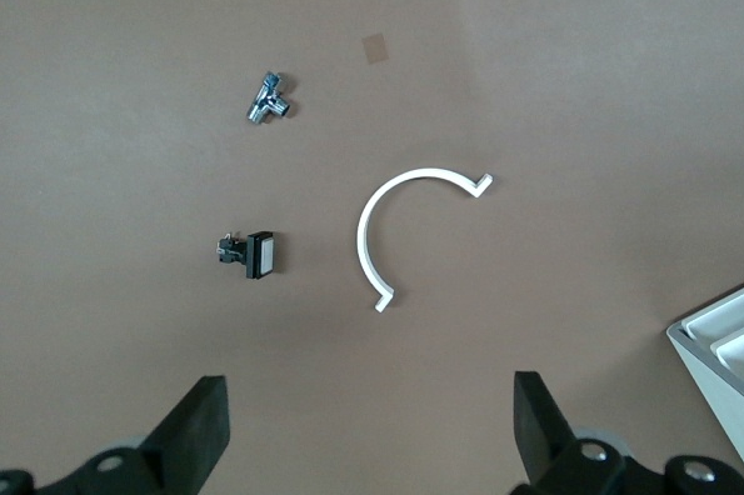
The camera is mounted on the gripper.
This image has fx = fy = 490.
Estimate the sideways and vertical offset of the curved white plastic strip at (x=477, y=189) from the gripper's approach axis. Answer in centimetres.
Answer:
Right: 9 cm, up: 4 cm.
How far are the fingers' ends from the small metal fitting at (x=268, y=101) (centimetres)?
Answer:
~43 cm.
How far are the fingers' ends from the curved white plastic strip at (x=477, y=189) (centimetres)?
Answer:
~38 cm.
